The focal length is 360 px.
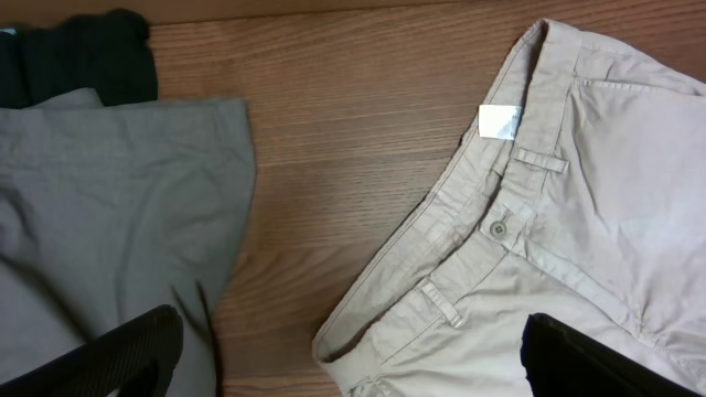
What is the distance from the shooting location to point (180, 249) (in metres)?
0.340

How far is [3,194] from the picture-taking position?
0.317 m

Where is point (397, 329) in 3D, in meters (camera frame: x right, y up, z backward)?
(0.041, -0.125, -0.346)

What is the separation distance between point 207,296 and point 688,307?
45.4cm

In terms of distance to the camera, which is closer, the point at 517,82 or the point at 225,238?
the point at 225,238

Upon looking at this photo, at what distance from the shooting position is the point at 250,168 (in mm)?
365

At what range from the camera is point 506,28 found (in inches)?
15.47

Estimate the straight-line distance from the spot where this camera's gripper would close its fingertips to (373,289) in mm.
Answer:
272

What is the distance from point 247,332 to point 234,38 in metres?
0.313

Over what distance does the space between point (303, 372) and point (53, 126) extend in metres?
0.341

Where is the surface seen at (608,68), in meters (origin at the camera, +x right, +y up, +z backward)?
(0.251, 0.129, -0.351)

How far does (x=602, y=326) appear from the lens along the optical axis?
0.337m

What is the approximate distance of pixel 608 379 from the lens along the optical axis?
0.212 feet

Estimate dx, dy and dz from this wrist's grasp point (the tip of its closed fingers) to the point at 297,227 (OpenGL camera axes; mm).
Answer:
(-59, 4, -277)

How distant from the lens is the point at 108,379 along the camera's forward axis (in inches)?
2.67

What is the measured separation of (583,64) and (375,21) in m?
0.217

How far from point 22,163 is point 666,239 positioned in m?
0.610

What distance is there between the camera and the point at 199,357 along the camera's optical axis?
12.94 inches

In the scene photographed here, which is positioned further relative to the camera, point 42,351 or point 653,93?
point 653,93

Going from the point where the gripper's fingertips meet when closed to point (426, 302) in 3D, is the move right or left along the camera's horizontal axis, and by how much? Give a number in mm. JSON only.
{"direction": "right", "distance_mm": 70}

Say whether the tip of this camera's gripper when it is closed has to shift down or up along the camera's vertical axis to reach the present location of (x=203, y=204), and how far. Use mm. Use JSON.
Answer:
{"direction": "up", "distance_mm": 29}

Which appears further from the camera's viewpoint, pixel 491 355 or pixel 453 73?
pixel 453 73

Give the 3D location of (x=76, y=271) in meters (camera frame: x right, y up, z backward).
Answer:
(-0.259, -0.067, -0.329)

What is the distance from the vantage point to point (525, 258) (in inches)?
13.72

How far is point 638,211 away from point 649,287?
73mm
